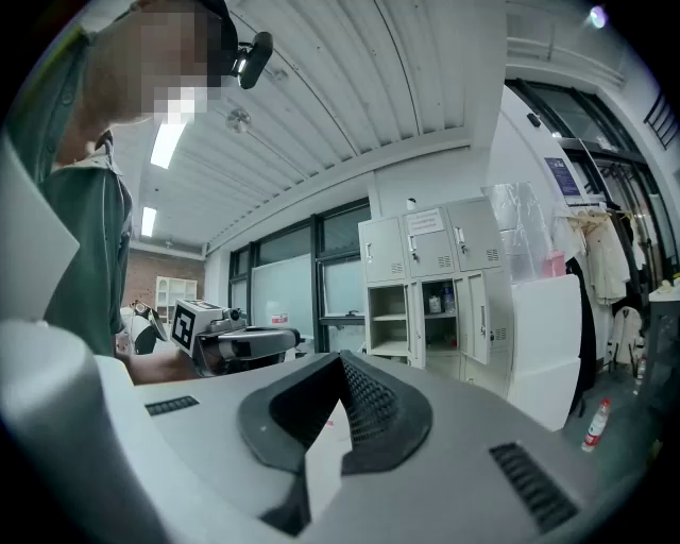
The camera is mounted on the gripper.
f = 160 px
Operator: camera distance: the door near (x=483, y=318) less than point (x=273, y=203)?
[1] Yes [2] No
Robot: 1
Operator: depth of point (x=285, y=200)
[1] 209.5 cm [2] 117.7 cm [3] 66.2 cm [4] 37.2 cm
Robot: 1
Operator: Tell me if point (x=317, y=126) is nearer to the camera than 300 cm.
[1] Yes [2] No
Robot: 1
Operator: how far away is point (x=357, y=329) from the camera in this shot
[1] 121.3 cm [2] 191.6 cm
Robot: 2
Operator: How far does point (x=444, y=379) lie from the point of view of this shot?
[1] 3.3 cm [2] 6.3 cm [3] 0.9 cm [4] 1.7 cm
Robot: 2
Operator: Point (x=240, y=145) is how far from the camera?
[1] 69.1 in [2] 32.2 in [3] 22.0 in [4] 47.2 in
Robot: 4
